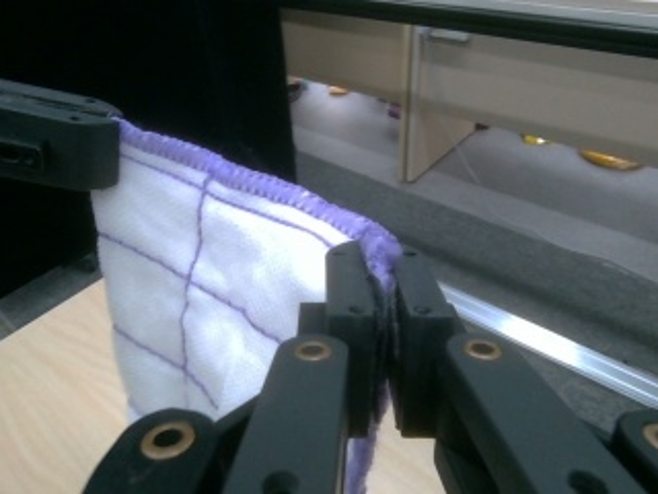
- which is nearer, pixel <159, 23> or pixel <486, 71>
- Pixel <159, 23>
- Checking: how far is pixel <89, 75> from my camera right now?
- Approx. 109.5 cm
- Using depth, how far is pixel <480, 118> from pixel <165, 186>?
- Approx. 152.9 cm
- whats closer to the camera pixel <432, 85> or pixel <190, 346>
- Pixel <190, 346>
